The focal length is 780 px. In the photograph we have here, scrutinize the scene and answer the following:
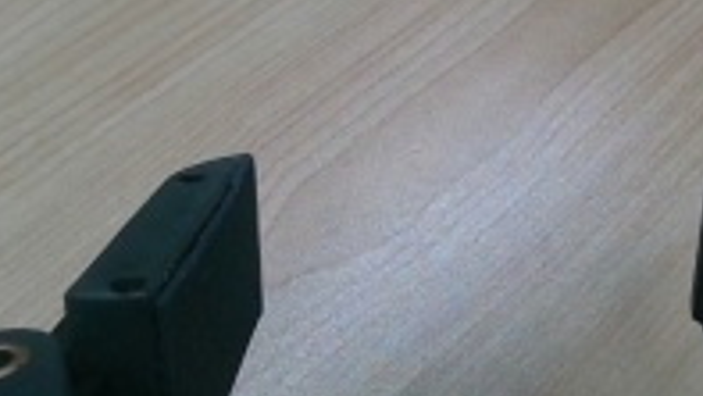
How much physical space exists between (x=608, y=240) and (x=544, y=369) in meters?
0.028

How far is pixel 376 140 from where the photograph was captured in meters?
0.159

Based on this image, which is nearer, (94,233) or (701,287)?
(701,287)

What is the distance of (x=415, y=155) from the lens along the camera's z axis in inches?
6.11

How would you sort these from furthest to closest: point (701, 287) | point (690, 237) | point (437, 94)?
point (437, 94) > point (690, 237) > point (701, 287)

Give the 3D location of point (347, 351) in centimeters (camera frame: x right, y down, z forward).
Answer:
(0.0, 2.6, 13.4)

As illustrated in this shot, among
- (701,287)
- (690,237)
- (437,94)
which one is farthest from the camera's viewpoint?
(437,94)

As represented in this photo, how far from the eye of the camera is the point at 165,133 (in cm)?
16.5

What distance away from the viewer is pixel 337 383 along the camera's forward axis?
0.131 metres

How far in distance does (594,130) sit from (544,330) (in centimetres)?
4.6

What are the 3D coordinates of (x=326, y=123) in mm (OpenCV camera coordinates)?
(-5, -16, 163)

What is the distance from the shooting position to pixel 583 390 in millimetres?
125

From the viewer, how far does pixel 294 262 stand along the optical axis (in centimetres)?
14.5

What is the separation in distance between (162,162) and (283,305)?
4.3cm

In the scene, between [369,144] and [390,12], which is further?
[390,12]

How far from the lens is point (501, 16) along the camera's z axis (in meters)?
0.175

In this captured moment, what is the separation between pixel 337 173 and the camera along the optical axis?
0.509 ft

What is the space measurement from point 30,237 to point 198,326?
88mm

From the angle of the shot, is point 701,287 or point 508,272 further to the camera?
point 508,272

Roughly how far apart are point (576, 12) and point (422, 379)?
9.4 centimetres

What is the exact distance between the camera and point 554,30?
171 mm

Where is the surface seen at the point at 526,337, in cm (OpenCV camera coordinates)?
(3.0, 2.4, 13.1)
